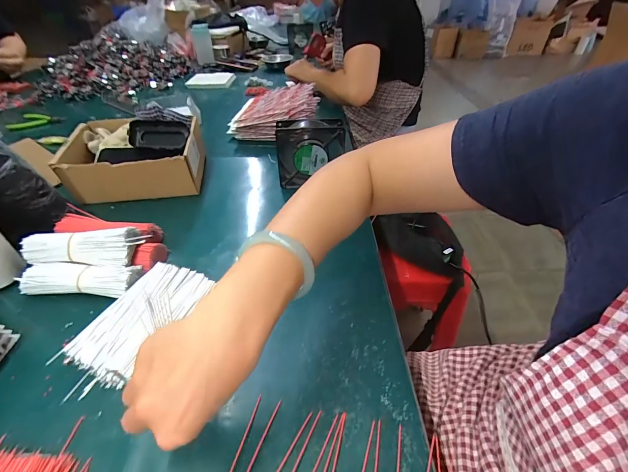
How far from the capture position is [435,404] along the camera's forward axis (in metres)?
0.400

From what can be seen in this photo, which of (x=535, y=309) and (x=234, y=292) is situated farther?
(x=535, y=309)

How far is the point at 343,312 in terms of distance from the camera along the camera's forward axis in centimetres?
39.2

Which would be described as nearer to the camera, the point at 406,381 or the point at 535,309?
the point at 406,381

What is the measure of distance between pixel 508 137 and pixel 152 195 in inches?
21.36

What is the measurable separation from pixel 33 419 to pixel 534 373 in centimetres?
43.9

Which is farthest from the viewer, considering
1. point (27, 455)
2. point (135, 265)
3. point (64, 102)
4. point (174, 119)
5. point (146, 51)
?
point (146, 51)

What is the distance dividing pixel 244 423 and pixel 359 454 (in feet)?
0.363

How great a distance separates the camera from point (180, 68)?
3.645 ft

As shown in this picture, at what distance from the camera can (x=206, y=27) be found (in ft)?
3.825

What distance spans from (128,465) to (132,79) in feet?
3.694

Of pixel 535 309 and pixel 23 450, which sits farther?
pixel 535 309

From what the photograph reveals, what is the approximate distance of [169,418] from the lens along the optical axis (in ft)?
0.664

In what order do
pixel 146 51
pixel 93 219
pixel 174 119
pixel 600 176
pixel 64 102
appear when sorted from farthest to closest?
pixel 146 51, pixel 64 102, pixel 174 119, pixel 93 219, pixel 600 176

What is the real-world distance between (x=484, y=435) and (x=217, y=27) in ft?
4.601

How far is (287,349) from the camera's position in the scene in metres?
0.355

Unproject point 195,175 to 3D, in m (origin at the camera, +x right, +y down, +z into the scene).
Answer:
(-0.211, -0.108, 0.557)

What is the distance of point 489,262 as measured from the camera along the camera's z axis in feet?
4.612

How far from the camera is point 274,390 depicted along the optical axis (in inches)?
12.65

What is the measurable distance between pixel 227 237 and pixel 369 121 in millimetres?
742

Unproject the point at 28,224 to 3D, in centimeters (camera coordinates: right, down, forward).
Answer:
(-41.2, -1.7, 44.9)

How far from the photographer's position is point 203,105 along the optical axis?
903mm

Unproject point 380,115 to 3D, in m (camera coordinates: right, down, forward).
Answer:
(0.223, -0.399, 1.039)
